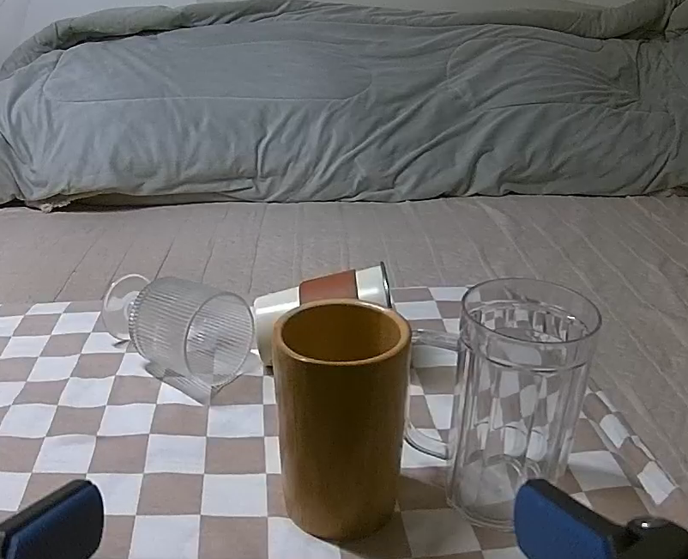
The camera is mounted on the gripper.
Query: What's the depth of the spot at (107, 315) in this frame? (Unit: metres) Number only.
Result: 0.566
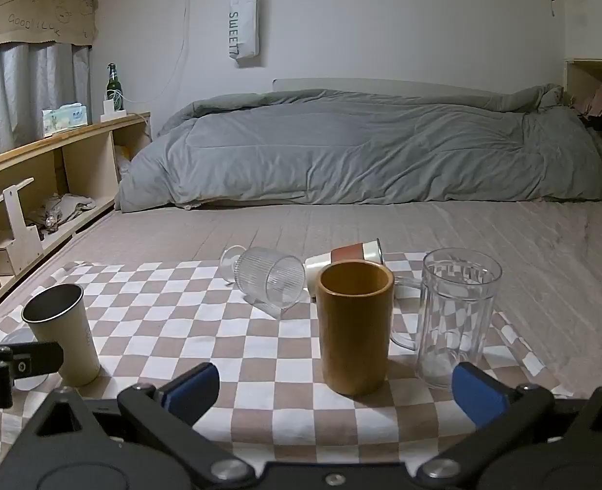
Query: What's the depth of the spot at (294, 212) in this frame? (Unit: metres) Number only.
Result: 1.082
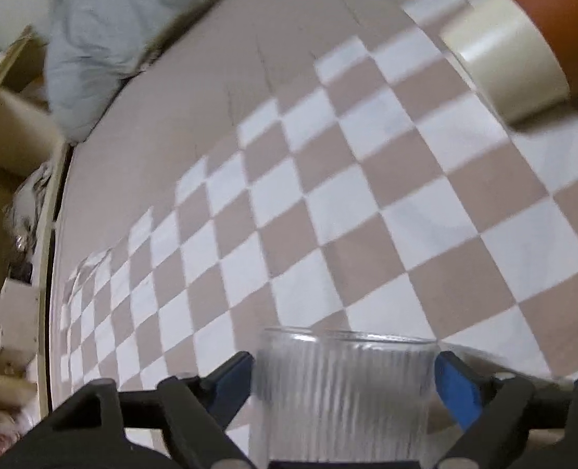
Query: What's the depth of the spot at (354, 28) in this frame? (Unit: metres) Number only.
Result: 0.393
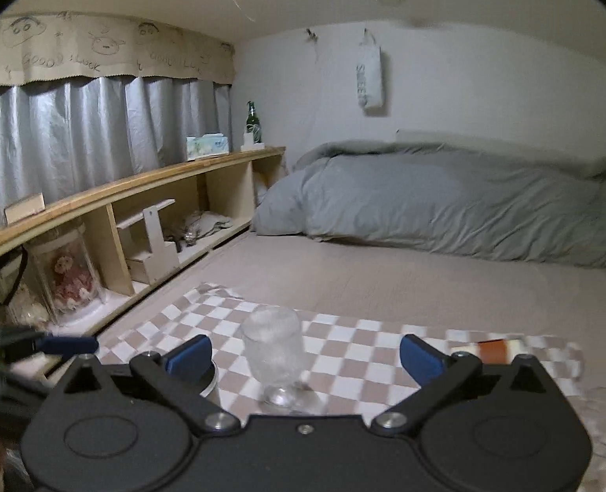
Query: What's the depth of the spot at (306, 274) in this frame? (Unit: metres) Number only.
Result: 0.841
